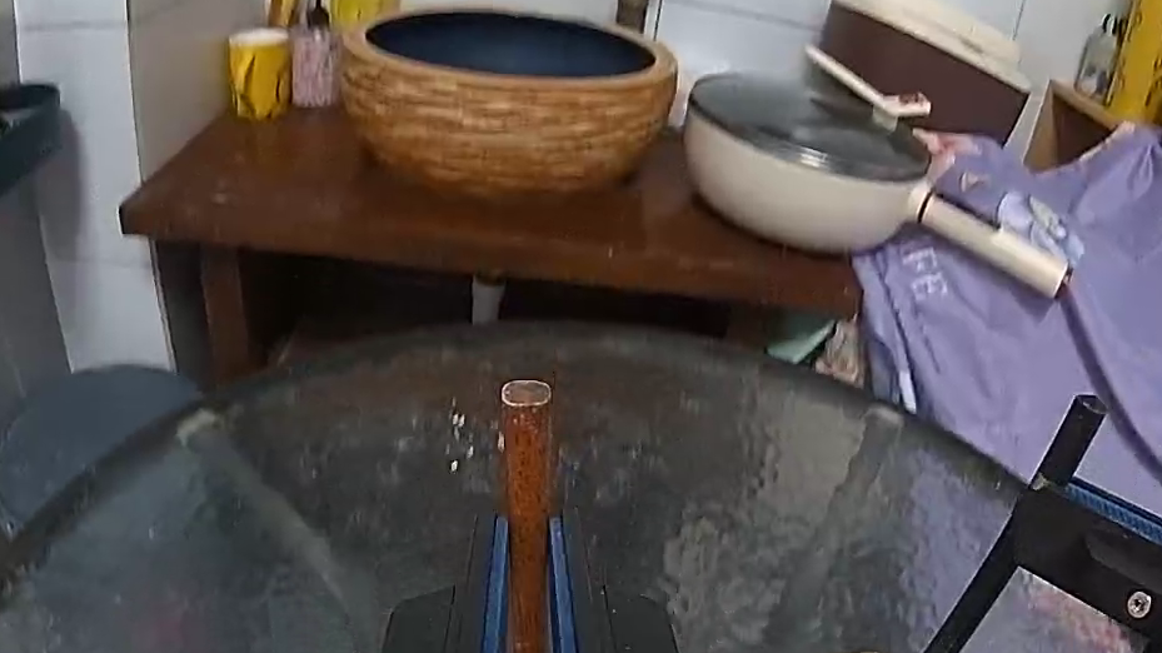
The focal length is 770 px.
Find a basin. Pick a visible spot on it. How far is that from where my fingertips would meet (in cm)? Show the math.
Where the fingertips would meet: at (530, 534), depth ≈ 13.1 cm
Basin: at (473, 100), depth ≈ 69.7 cm
Ahead = object depth - fingertip depth = 69.7 - 13.1 = 56.6 cm
Right of the fingertips ≈ -5.4 cm
Down from the fingertips ≈ -25.4 cm
Distance = √(ahead² + right² + down²) = √(56.6² + (-5.4)² + (-25.4)²) = 62.3 cm
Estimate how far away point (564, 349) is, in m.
0.607
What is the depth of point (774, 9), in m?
1.027
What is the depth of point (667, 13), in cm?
104.3
